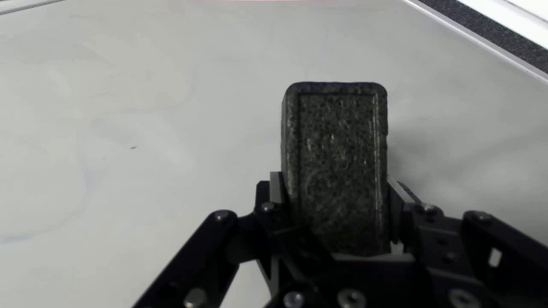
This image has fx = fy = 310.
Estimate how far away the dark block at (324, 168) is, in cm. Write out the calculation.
True span ≈ 4.9 cm
Edge pixels: (281, 170), (386, 167)
Apparent span = √((386 − 281)² + (170 − 167)²) = 105 px
Depth = focal length × true span ÷ apparent span = 310 × 4.9 ÷ 105 = 14.5 cm
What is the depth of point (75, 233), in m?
0.177
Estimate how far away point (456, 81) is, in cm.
36.1
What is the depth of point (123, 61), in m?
0.268
